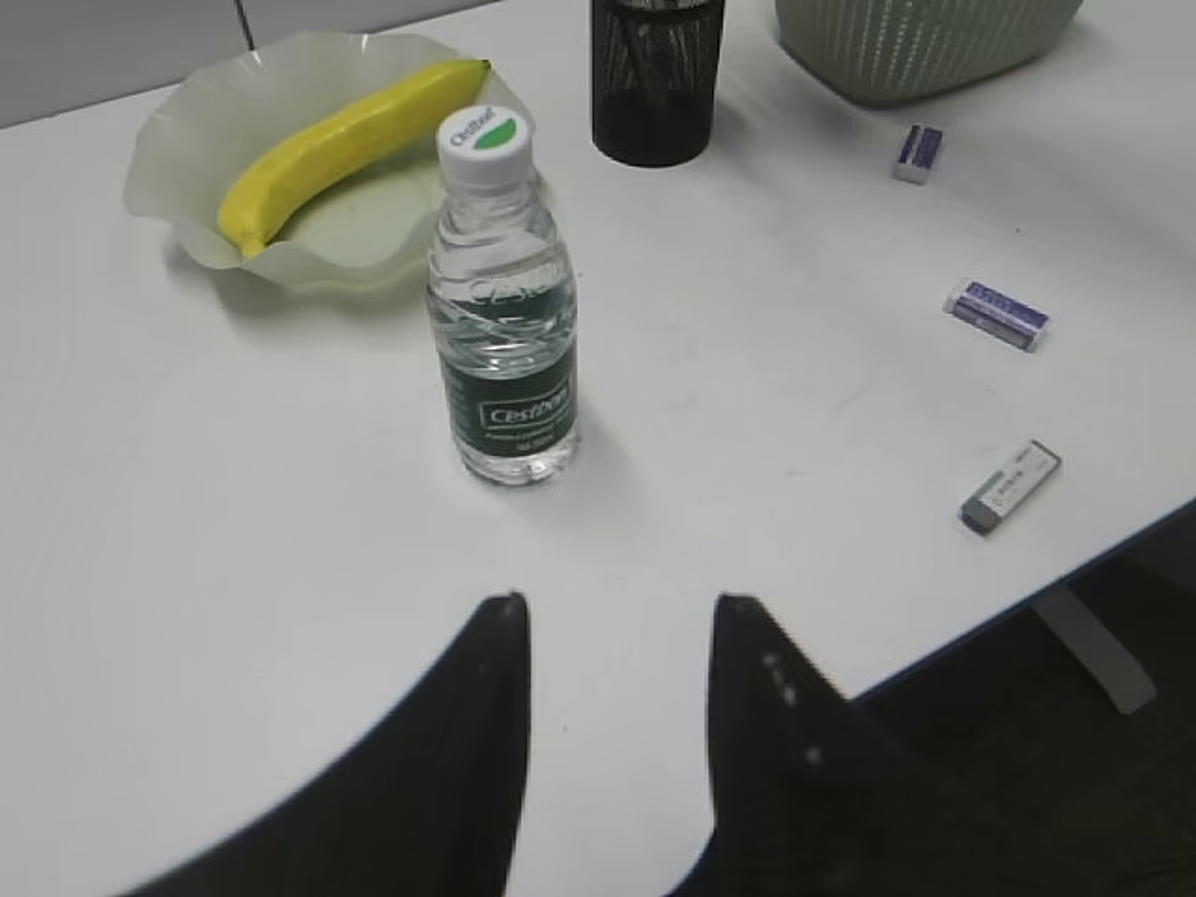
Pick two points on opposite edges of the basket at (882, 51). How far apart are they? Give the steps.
Actual span ≈ 16.6 cm
Edge pixels: (791, 53), (1041, 53)
Apparent span = 1041 - 791 = 250 px
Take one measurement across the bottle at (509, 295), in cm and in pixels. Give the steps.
Actual span ≈ 5.4 cm
Edge pixels: (428, 297), (574, 294)
Apparent span = √((574 - 428)² + (297 - 294)²) = 146 px
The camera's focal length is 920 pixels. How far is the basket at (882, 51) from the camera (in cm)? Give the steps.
Depth = focal length · actual span / apparent span = 920 · 16.6 / 250 = 61.1 cm
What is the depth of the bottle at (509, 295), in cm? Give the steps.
Depth = focal length · actual span / apparent span = 920 · 5.4 / 146 = 34.0 cm
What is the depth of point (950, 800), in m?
0.07
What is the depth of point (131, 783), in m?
0.33
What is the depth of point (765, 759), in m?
0.09
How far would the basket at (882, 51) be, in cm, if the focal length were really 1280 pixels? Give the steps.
Depth = focal length · actual span / apparent span = 1280 · 16.6 / 250 = 85.0 cm
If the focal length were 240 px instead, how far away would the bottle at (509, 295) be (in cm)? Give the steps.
Depth = focal length · actual span / apparent span = 240 · 5.4 / 146 = 8.9 cm
